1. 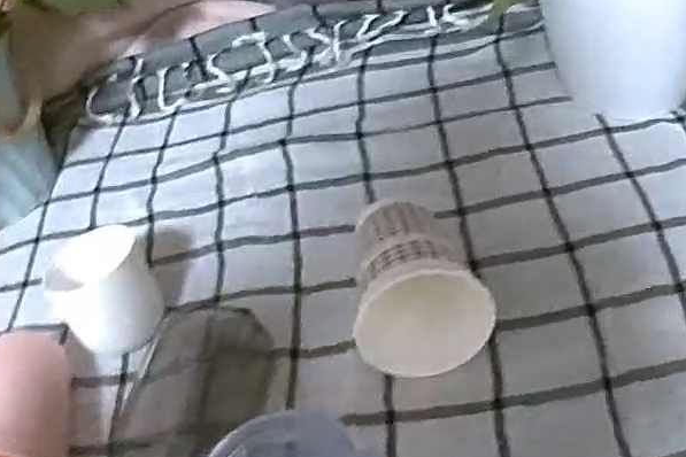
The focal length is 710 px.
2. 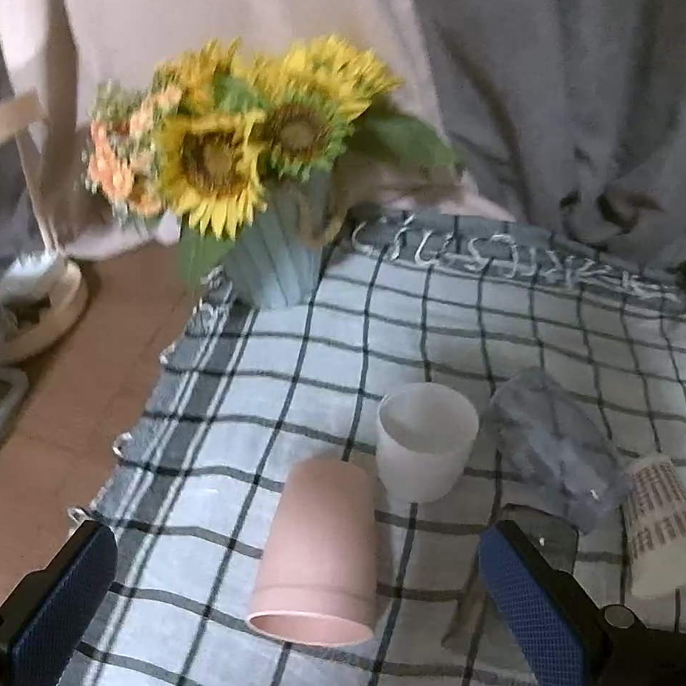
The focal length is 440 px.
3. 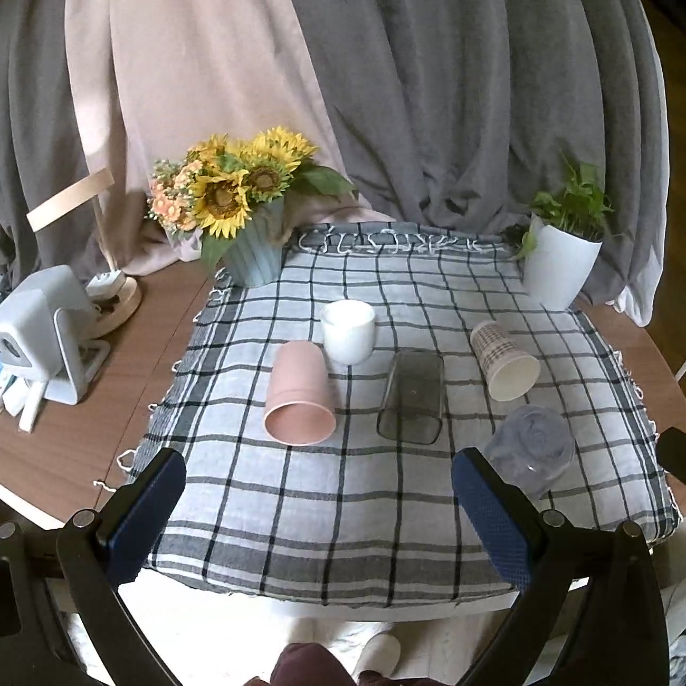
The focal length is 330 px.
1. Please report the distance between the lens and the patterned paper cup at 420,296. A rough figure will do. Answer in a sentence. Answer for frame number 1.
It's 36 centimeters away.
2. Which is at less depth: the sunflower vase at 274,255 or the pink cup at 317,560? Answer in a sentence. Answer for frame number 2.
That would be the pink cup.
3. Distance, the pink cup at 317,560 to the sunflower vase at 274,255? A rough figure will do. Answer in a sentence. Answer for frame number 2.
They're about 29 centimeters apart.
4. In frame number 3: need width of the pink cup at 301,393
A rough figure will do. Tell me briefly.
7 centimeters
